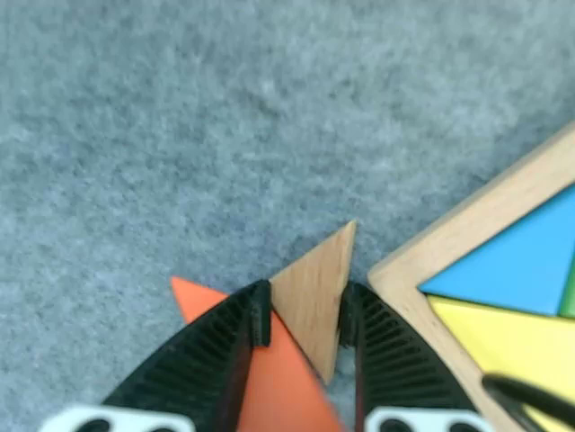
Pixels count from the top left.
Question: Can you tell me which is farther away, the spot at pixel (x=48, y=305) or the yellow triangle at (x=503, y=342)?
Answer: It would be the spot at pixel (x=48, y=305).

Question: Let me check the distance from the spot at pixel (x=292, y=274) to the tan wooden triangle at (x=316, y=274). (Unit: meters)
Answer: Estimated: 0.007 m.

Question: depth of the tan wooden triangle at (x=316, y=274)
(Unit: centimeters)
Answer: Looks like 11.4 cm.

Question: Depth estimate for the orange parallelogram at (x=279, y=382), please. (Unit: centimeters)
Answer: Depth: 11.7 cm.

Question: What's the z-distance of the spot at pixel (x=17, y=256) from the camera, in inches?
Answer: The spot at pixel (x=17, y=256) sits about 5.1 in away.

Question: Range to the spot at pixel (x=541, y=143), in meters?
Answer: 0.098 m, roughly.

